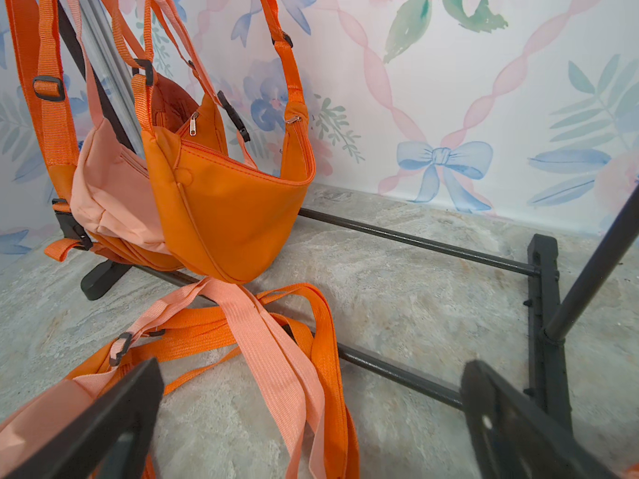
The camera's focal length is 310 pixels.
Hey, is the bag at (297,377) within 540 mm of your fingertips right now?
Yes
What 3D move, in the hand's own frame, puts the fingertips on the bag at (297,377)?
21 mm to the left, then 200 mm down, then 144 mm forward
